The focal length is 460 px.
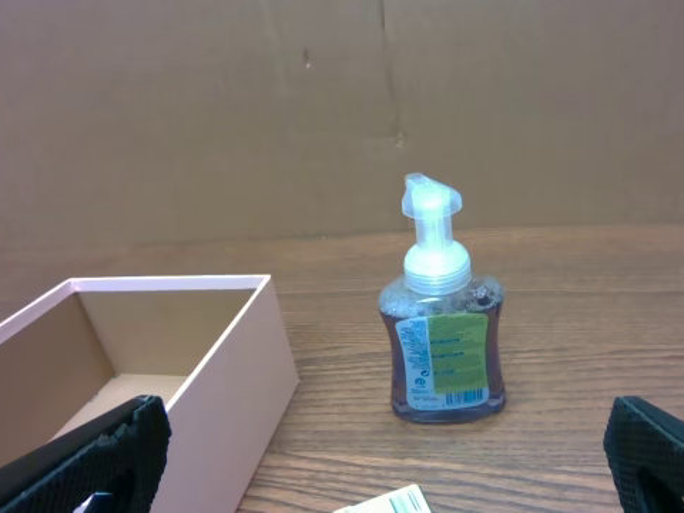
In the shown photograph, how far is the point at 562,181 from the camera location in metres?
0.55

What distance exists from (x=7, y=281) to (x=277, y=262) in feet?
1.34

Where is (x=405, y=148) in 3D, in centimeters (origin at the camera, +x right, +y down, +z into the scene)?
(8.1, -13.7, 58.2)

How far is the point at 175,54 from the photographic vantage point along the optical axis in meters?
0.60

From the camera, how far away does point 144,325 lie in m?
0.40

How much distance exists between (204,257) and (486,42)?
18.11 inches

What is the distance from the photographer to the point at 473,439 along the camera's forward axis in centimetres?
30.7

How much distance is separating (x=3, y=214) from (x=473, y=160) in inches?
29.74

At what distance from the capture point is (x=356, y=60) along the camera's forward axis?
0.55m

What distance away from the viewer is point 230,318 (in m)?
0.38

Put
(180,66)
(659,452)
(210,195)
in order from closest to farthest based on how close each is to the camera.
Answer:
(659,452)
(180,66)
(210,195)

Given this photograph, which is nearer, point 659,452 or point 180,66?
point 659,452

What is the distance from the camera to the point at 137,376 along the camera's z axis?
437 millimetres

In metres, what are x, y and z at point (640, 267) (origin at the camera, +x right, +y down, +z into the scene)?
(0.313, 0.011, 0.458)

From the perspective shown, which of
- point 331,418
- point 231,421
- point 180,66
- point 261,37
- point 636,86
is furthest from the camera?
point 180,66

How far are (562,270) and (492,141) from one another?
178mm

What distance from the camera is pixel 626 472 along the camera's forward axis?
8.4 centimetres

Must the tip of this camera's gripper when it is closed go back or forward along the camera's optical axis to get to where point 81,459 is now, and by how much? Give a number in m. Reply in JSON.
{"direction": "back", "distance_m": 0.021}

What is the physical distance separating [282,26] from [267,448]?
462mm

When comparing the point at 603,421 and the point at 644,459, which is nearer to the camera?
the point at 644,459

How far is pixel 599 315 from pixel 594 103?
0.843 ft

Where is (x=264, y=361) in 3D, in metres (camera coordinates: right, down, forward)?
(-0.054, 0.074, 0.331)

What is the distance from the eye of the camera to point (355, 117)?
22.82 inches

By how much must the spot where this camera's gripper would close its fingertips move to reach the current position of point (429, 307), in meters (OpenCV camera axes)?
(0.048, -0.002, 0.195)

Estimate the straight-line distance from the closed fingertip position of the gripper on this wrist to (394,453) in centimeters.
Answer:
23.9

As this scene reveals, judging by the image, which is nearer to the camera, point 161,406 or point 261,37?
point 161,406

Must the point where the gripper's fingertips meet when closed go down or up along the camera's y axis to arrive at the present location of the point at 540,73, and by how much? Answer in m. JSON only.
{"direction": "up", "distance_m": 0.242}
